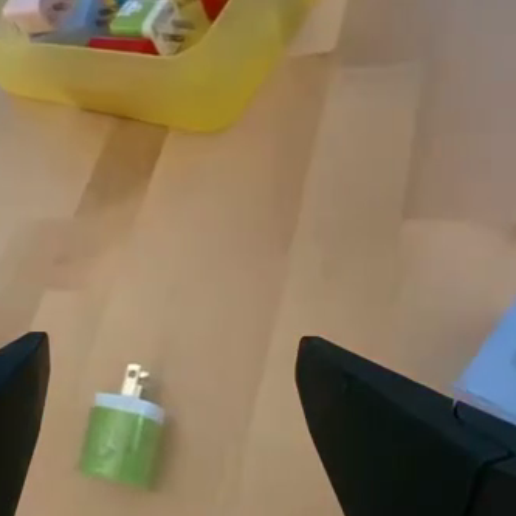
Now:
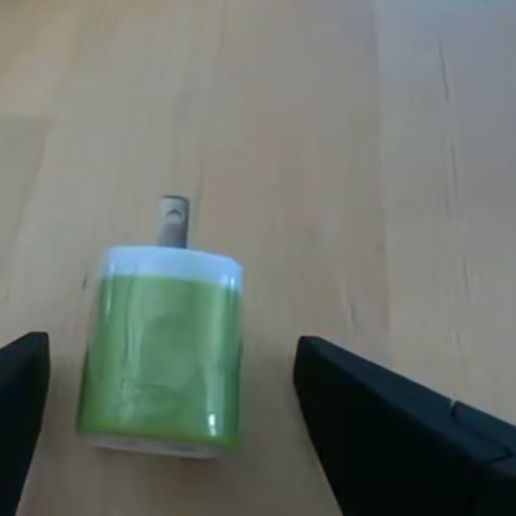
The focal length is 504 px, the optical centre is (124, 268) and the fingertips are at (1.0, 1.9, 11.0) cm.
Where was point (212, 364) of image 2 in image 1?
[131, 451]
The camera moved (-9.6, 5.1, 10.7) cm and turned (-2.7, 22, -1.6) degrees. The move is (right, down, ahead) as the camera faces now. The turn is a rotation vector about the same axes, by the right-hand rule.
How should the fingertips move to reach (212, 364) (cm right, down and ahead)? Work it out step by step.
Match in image 1: (131, 451)
Lens distortion: small
Corrected for the turn = (131, 451) rotated by (2.7, -22, 1.6) degrees = (-75, 434)
Shift in x = -75 - 212 = -287 px
Pixels from centre = -75 - 124 = -199 px
Depth = (focal length · move right - pixels from centre · move ahead) / shift = (504 · (-9.6) - (-199) · 10.7) / (-287) = (-4838.4 - (-2129.3)) / (-287) = -2709.1 / (-287) = 9.4 cm
Right of the camera = (x - centre x) · depth / focal length = (212 - 124) · 9.4 / 504 = 1.6 cm
Down from the camera = (y - centre y) · depth / focal length = (364 - 268) · 9.4 / 504 = 1.8 cm
Offset = (right, down, depth) - fingertips = (1.6, 1.8, 9.4) - (1.0, 1.9, 11.0) = (0.6, -0.1, -1.6) cm
Between the fingers? yes
